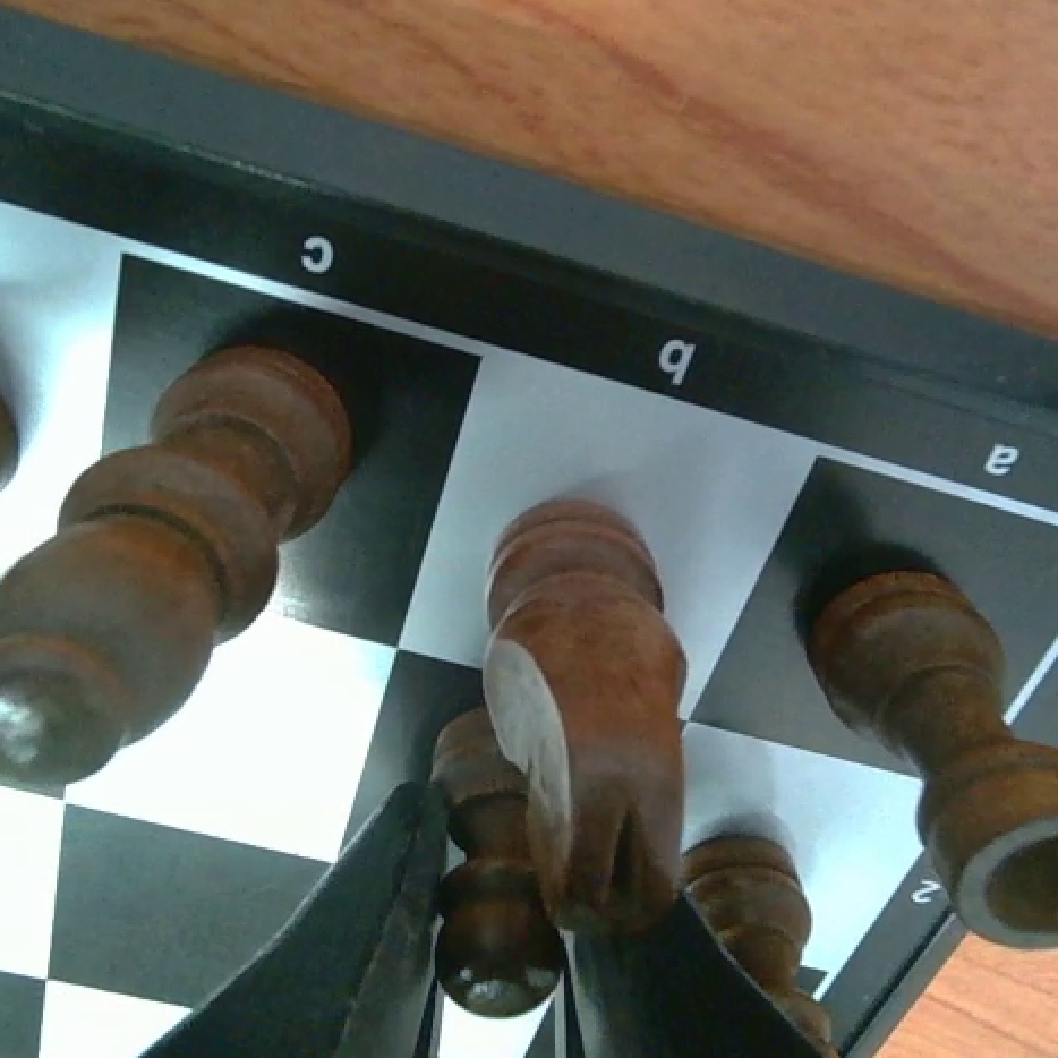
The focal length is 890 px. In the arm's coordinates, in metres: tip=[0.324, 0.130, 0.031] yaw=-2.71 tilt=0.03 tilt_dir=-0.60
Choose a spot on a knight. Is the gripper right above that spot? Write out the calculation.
Knight: pixel (581, 705)
Going straight down, the gripper lands at: (511, 834)
Offset right in the image ≈ 0.005 m
Offset up in the image ≈ 0.036 m
Image right, in the arm's axes = (cos(yaw), sin(yaw)) = (cos(-2.71), sin(-2.71)) = (-0.908, -0.418)
Image up, in the arm's axes = (-sin(yaw), cos(yaw)) = (0.418, -0.908)
Move = offset right · image right + offset up · image up = 0.005 · (-0.908, -0.418) + 0.036 · (0.418, -0.908) = (0.011, -0.035) m
New position = tip + move = (0.324, 0.130) + (0.011, -0.035) = (0.335, 0.095) m
Distance to move = √(0.011² + (-0.035)²) = 0.037 m
Lined up (within 0.02 m)? 0.037 ≥ 0.02, so no
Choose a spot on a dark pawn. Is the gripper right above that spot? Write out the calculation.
Dark pawn: pixel (501, 896)
Going straight down, the gripper lands at: (511, 834)
Offset right in the image ≈ 0.000 m
Offset up in the image ≈ 0.008 m (measured in the arm's xy plane; from this camera angle, the point appears below the landing spot)
Image right, in the arm's axes = (cos(yaw), sin(yaw)) = (cos(-2.71), sin(-2.71)) = (-0.908, -0.418)
Image up, in the arm's axes = (-sin(yaw), cos(yaw)) = (0.418, -0.908)
Move = offset right · image right + offset up · image up = 0.000 · (-0.908, -0.418) + 0.008 · (0.418, -0.908) = (0.003, -0.007) m
New position = tip + move = (0.324, 0.130) + (0.003, -0.007) = (0.327, 0.123) m
Distance to move = √(0.003² + (-0.007)²) = 0.008 m
Lined up (within 0.02 m)? 0.008 < 0.02, so yes
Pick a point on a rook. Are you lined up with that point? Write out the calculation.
Rook: pixel (943, 737)
Going straight down, the gripper lands at: (511, 834)
Offset right in the image ≈ 0.035 m
Offset up in the image ≈ 0.024 m
Image right, in the arm's axes = (cos(yaw), sin(yaw)) = (cos(-2.71), sin(-2.71)) = (-0.908, -0.418)
Image up, in the arm's axes = (-sin(yaw), cos(yaw)) = (0.418, -0.908)
Move = offset right · image right + offset up · image up = 0.035 · (-0.908, -0.418) + 0.024 · (0.418, -0.908) = (-0.022, -0.036) m
New position = tip + move = (0.324, 0.130) + (-0.022, -0.036) = (0.302, 0.094) m
Distance to move = √((-0.022)² + (-0.036)²) = 0.042 m
Lined up (within 0.02 m)? 0.042 ≥ 0.02, so no
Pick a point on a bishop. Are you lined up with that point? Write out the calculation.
Bishop: pixel (150, 567)
Going straight down, the gripper lands at: (511, 834)
Offset right in the image ≈ -0.019 m
Offset up in the image ≈ 0.048 m
Image right, in the arm's axes = (cos(yaw), sin(yaw)) = (cos(-2.71), sin(-2.71)) = (-0.908, -0.418)
Image up, in the arm's axes = (-sin(yaw), cos(yaw)) = (0.418, -0.908)
Move = offset right · image right + offset up · image up = -0.019 · (-0.908, -0.418) + 0.048 · (0.418, -0.908) = (0.037, -0.036) m
New position = tip + move = (0.324, 0.130) + (0.037, -0.036) = (0.361, 0.094) m
Distance to move = √(0.037² + (-0.036)²) = 0.052 m
Lined up (within 0.02 m)? 0.052 ≥ 0.02, so no
